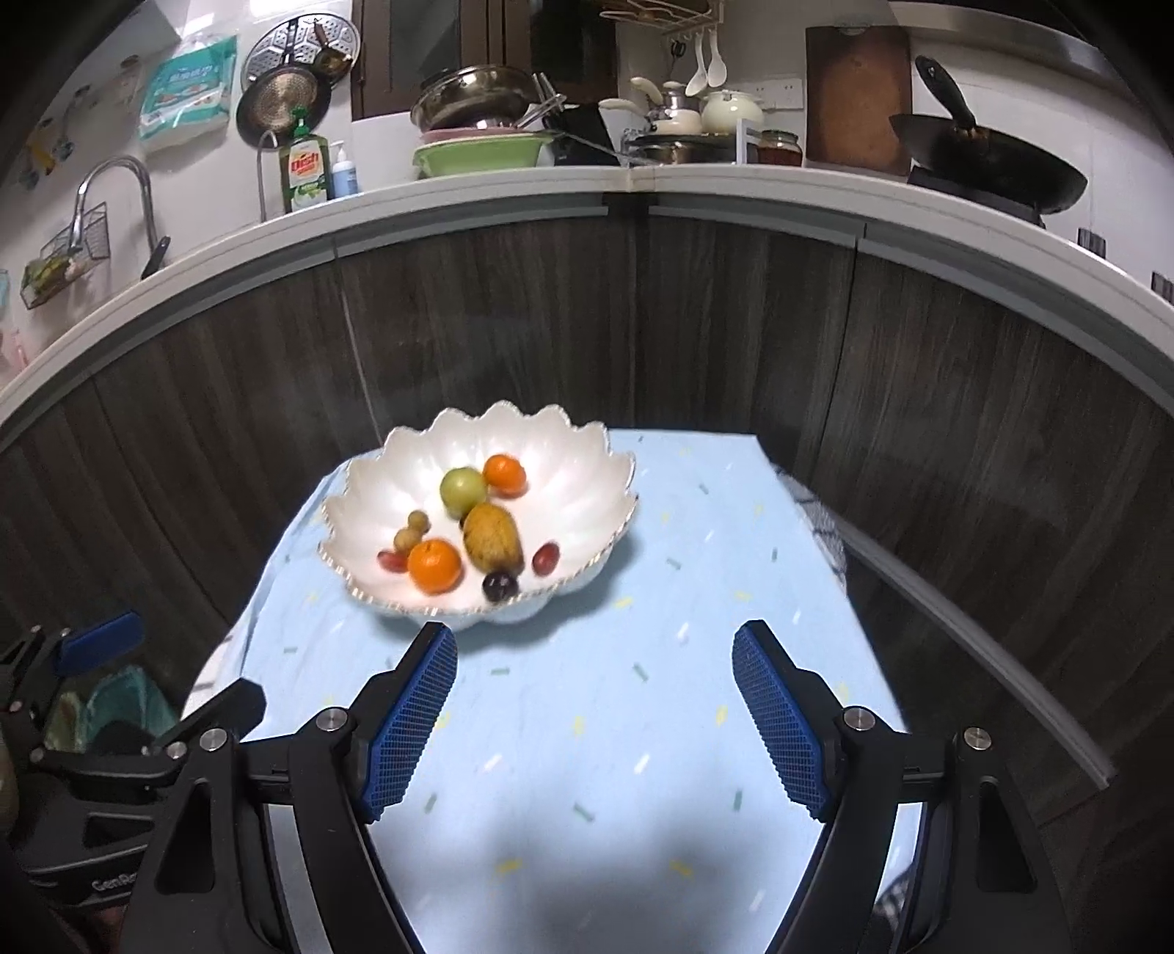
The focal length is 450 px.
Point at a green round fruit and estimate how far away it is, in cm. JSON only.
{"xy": [462, 488], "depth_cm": 40.9}
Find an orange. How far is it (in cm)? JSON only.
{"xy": [434, 561], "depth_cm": 34.6}
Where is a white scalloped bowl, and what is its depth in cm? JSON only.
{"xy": [577, 501], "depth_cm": 44.0}
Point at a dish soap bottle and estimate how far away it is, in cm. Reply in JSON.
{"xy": [307, 183], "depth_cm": 60.6}
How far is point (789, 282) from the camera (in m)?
0.43
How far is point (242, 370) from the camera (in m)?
0.43
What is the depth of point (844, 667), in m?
0.29
